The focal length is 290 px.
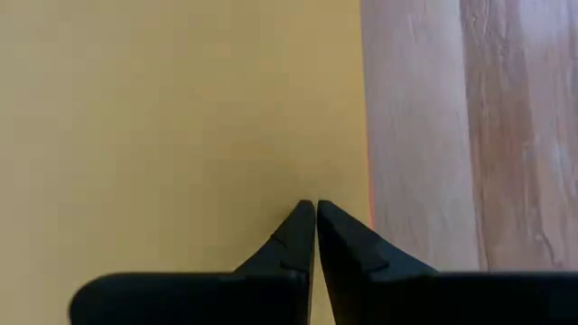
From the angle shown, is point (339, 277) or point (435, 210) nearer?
point (339, 277)

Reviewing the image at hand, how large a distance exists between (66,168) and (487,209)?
0.159 m

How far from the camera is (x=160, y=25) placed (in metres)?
0.101

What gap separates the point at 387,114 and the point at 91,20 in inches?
4.36

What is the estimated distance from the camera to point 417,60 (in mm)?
119

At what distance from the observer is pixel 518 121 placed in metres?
0.126

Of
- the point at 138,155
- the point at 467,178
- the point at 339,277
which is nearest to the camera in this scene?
the point at 339,277

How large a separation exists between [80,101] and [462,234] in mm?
151

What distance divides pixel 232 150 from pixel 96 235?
0.053 meters

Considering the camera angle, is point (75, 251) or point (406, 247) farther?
point (406, 247)

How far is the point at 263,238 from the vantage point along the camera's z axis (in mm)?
104

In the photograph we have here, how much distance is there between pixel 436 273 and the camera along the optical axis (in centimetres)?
3.6

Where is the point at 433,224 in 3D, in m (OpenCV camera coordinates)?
(0.057, 0.024, 0.117)

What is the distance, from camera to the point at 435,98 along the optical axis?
0.120m

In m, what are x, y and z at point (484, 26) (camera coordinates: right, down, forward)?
(0.083, -0.060, 0.125)

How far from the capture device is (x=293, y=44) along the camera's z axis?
0.108m

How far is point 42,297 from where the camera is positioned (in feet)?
0.305
